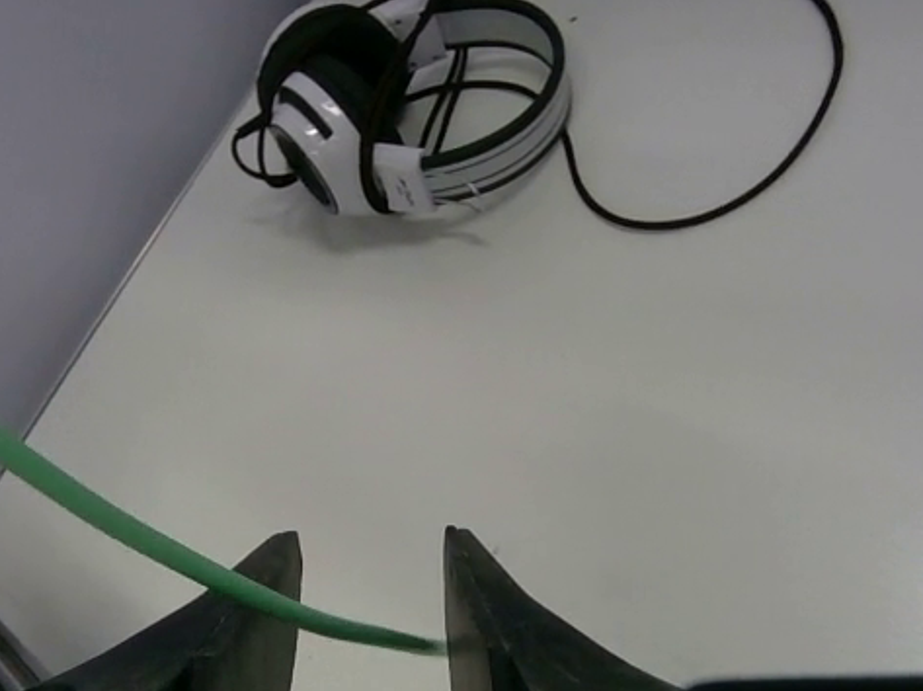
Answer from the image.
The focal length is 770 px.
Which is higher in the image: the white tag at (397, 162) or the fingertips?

The white tag at (397, 162) is higher in the image.

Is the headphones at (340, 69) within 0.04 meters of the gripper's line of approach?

no

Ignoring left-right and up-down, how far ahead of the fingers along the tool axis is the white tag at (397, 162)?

About 0.317 meters.

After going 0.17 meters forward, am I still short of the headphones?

yes

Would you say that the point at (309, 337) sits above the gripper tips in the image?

Yes.

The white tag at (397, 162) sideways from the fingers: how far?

Close to 0.006 meters to the right.

